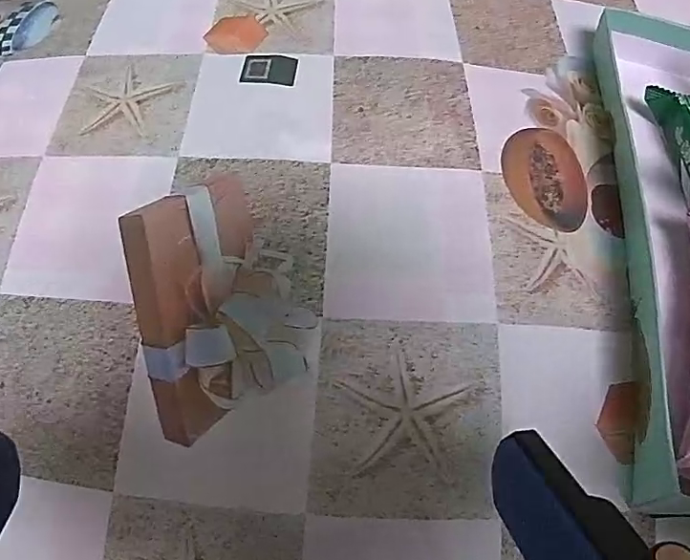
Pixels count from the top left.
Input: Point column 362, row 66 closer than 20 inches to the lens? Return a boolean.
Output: true
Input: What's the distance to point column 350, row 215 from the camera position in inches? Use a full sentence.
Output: The depth of point column 350, row 215 is 8.8 inches.
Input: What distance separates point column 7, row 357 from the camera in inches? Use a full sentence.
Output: The camera is separated from point column 7, row 357 by 7.4 inches.
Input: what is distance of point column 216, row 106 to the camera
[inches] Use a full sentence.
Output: The depth at point column 216, row 106 is 9.7 inches.
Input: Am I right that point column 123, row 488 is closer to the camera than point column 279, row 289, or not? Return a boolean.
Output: true
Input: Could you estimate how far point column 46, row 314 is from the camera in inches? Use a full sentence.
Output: Relative to the camera, point column 46, row 314 sits at a depth of 7.7 inches.
